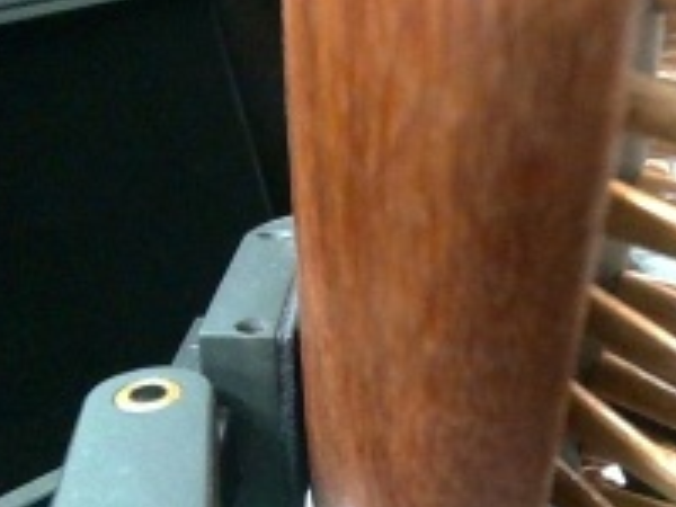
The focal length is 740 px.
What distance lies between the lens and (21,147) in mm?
1182

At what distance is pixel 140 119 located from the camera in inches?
51.25

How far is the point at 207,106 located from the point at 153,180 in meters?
0.174

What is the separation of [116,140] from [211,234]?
0.832 feet

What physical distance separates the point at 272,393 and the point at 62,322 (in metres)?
1.269

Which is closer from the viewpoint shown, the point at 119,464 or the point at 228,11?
the point at 119,464

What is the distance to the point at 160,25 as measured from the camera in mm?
1299

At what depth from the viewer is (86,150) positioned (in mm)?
1248

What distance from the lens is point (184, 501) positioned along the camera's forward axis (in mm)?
62

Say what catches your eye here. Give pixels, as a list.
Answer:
- brush (444, 224)

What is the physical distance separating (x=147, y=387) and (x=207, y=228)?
4.489ft

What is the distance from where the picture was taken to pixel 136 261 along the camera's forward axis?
1337 mm

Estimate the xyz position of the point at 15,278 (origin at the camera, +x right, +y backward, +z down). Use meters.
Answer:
(-0.507, -1.204, 0.042)

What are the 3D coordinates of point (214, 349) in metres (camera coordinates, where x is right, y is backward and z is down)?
(-0.013, -0.081, 0.011)

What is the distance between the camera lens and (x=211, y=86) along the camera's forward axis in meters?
1.386

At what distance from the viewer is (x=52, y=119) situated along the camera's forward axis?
1.205 m
